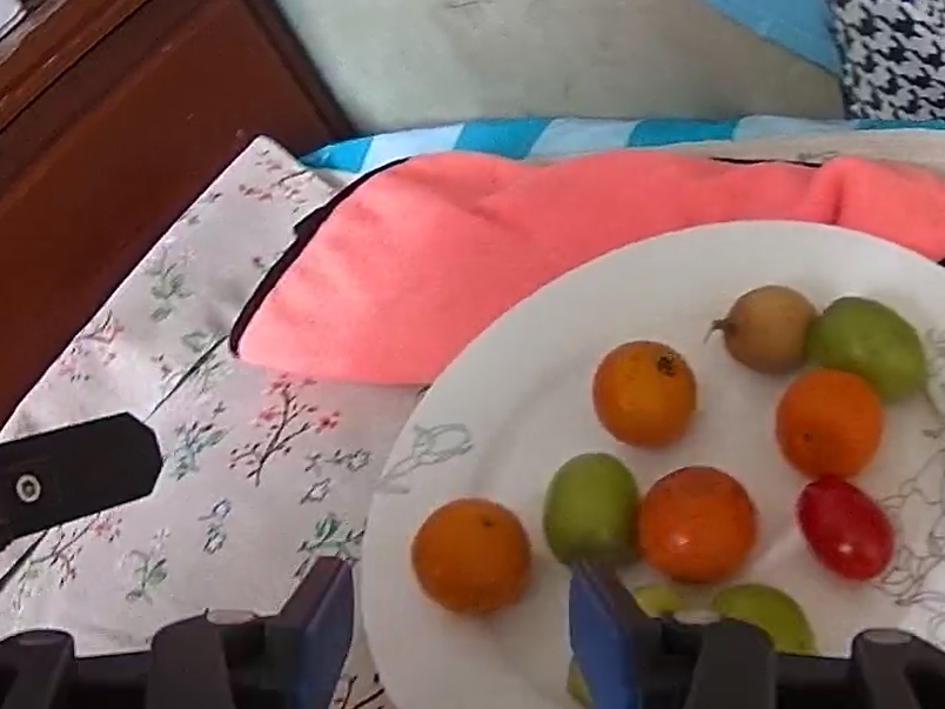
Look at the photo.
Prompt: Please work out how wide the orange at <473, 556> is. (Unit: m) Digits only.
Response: 0.03

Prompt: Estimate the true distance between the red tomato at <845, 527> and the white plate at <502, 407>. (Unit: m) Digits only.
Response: 0.13

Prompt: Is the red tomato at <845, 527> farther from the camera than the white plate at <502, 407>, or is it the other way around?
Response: white plate

